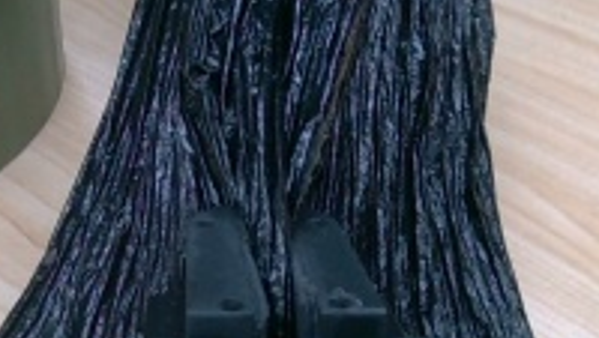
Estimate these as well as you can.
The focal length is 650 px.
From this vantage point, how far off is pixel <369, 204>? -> Maybe 129 millimeters.
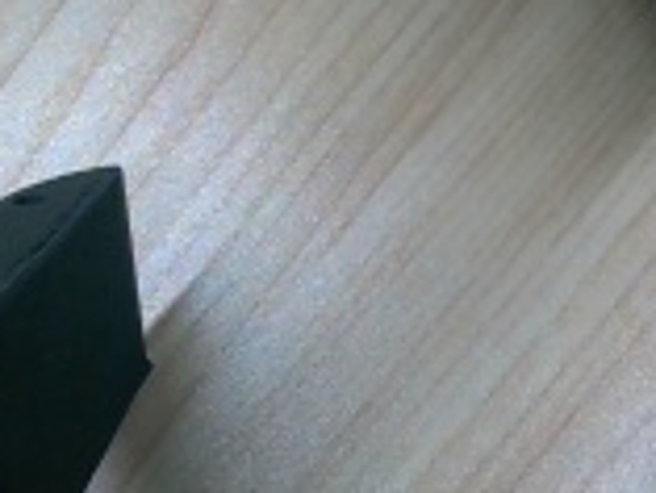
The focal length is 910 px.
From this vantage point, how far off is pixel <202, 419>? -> Maybe 102 millimeters.
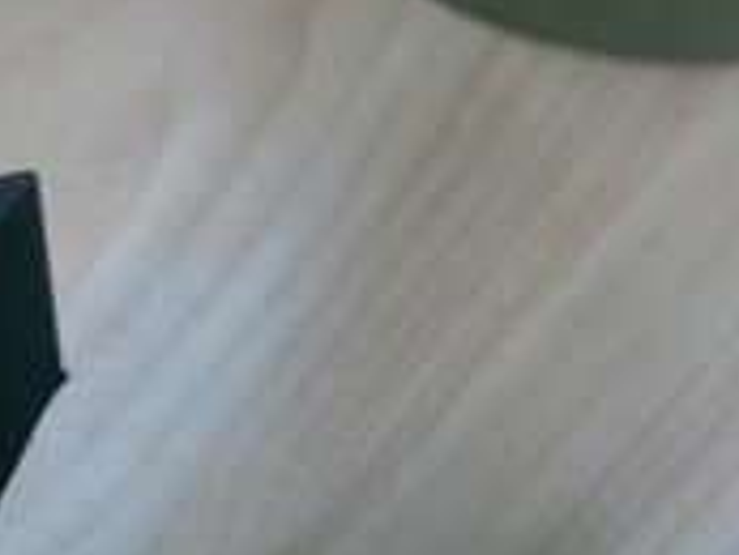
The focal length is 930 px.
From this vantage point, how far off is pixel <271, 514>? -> Maybe 141 millimeters.
